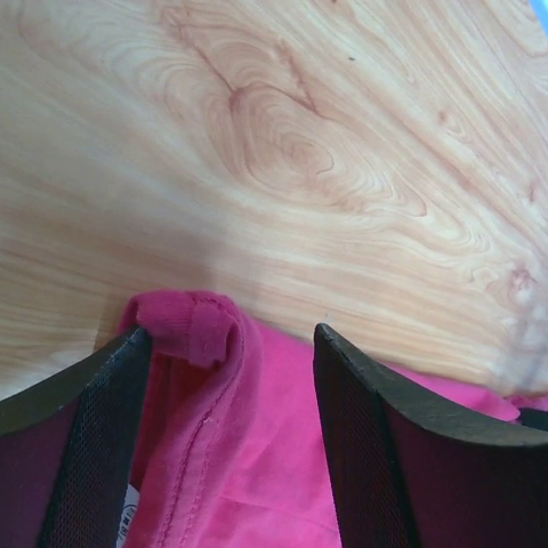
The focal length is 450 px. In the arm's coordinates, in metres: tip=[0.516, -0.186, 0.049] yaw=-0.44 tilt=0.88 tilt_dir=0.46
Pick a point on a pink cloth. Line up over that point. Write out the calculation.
Pink cloth: pixel (230, 468)
Going straight down, the gripper lands at: (227, 336)
Error right in the picture ≈ 0.003 m
Error up in the picture ≈ -0.054 m
Picture right, in the arm's axes = (cos(yaw), sin(yaw)) = (cos(-0.44), sin(-0.44)) = (0.905, -0.426)
Picture up, in the arm's axes = (-sin(yaw), cos(yaw)) = (0.426, 0.905)
Move = error right × picture right + error up × picture up = 0.003 × (0.905, -0.426) + (-0.054) × (0.426, 0.905) = (-0.020, -0.050) m
Goal = tip + move = (0.516, -0.186) + (-0.020, -0.050) = (0.496, -0.236) m
Length of the move = √((-0.020)² + (-0.050)²) = 0.054 m
Lined up to begin with (within 0.02 m)? 0.054 ≥ 0.02, so no
